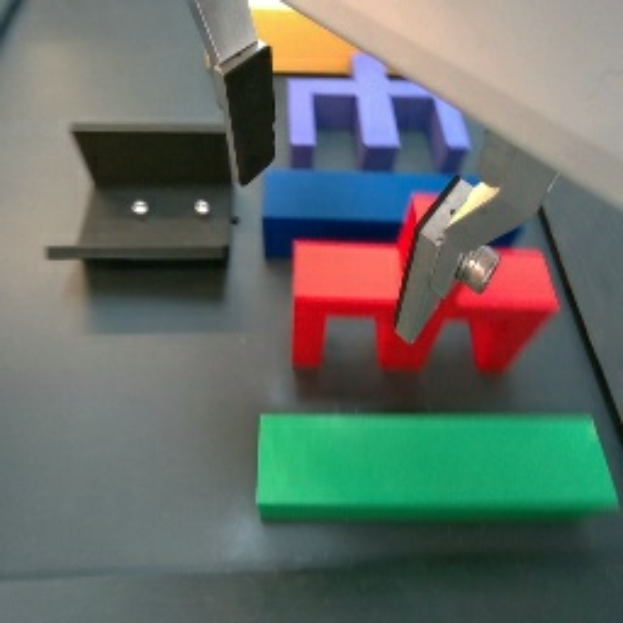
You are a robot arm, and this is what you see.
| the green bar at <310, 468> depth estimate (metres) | 0.208 |
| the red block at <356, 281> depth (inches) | 8.7 |
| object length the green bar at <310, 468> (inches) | 7.8 |
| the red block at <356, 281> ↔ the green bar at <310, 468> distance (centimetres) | 8.3 |
